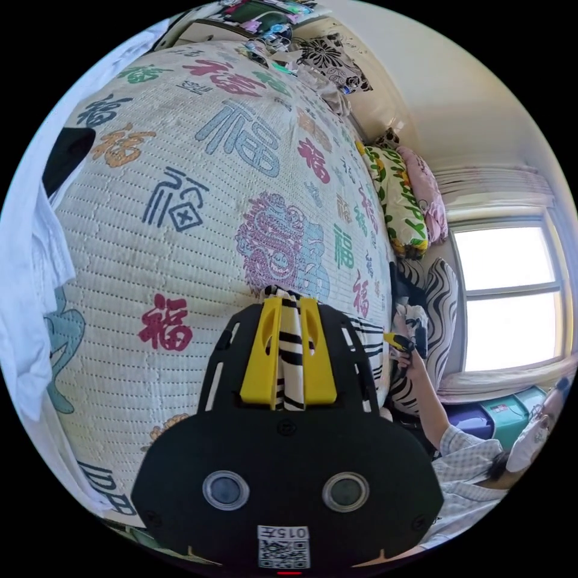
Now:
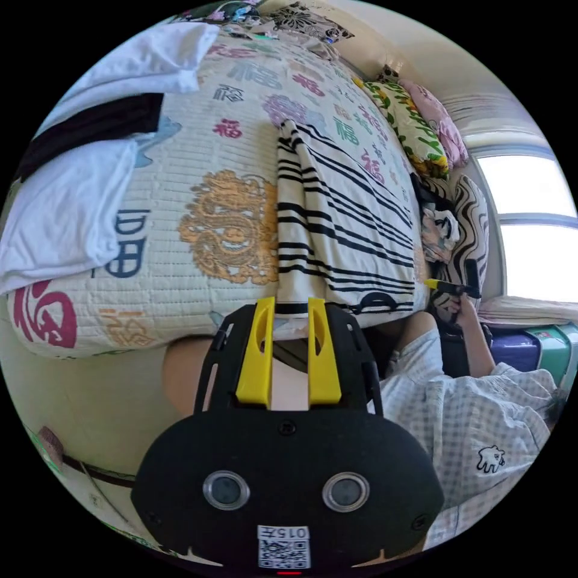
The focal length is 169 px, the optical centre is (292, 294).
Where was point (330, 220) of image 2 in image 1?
hidden
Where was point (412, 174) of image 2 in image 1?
[391, 264]
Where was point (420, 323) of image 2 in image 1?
hidden
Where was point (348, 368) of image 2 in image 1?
on the gripper
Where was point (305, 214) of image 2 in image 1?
hidden
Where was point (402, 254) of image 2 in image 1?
hidden
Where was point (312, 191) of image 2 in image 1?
hidden
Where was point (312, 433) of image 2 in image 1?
on the gripper
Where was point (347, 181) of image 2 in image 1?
hidden
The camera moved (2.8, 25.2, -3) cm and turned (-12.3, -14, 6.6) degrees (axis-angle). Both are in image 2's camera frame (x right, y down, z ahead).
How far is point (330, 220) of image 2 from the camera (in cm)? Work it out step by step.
In image 1: hidden, so can't triangulate
Depth by eye ~ 22.6 cm
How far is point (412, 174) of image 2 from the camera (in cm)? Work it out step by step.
In image 1: (391, 264)
Lens distortion: too large to triangulate
Depth by eye ~ 59.8 cm
